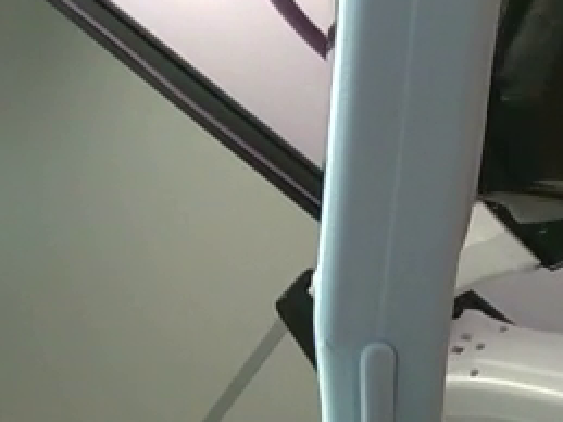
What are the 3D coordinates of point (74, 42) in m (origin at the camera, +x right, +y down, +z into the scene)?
(-0.235, -0.194, 0.996)

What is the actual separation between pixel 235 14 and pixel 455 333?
0.406m

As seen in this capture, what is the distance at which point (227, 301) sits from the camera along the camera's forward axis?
104.4 centimetres

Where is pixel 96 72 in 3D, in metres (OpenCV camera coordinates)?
(-0.210, -0.159, 0.998)

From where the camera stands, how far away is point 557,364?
444mm

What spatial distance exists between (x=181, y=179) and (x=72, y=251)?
225mm

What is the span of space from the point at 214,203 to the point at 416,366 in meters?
0.921

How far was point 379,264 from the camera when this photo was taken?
74 millimetres

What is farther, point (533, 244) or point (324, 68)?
point (324, 68)

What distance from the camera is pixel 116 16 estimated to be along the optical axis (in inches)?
33.38

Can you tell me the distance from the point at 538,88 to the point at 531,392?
0.334 metres

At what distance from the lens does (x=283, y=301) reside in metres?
0.528

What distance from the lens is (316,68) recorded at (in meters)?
0.766

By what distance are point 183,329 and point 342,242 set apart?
104.1 centimetres

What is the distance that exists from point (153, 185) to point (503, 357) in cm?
63.0

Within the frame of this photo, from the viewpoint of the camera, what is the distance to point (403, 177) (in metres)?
0.072

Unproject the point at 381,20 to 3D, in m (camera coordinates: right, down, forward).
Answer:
(0.008, -0.016, 0.069)

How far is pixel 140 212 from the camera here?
41.43 inches

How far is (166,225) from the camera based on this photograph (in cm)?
104.0
